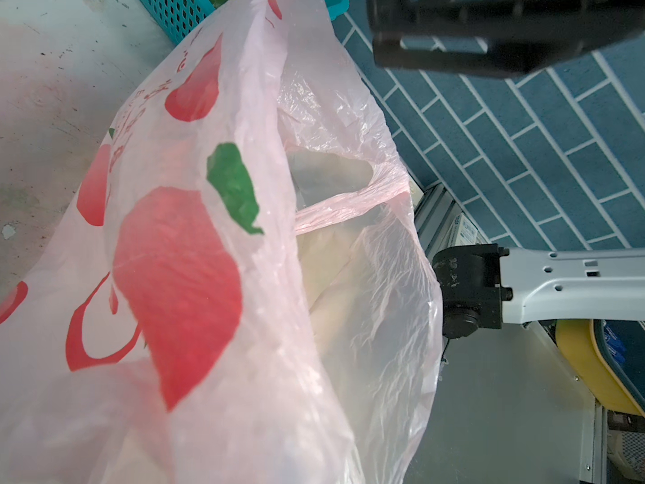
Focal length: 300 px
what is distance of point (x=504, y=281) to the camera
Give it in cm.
about 33.1 cm

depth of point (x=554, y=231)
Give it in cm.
about 64.9 cm

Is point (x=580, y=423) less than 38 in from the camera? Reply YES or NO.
YES

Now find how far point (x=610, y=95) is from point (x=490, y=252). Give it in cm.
about 33.9 cm

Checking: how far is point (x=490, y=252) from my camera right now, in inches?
about 13.8 in

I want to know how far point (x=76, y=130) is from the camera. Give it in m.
about 0.280 m

